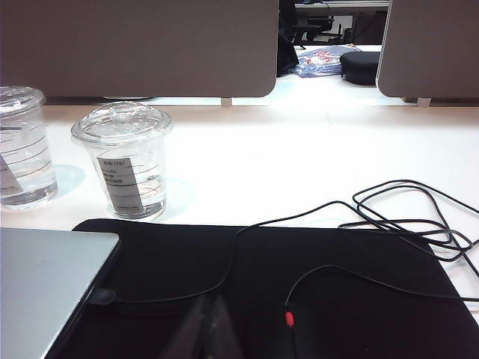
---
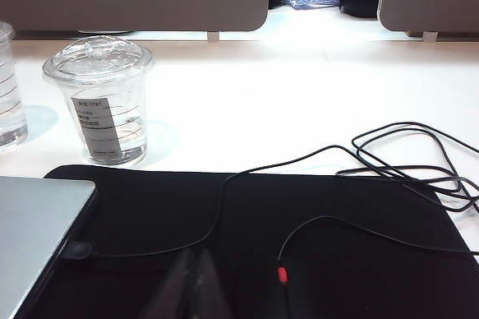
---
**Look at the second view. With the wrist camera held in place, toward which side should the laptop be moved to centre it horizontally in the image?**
right

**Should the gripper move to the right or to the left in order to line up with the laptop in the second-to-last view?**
left

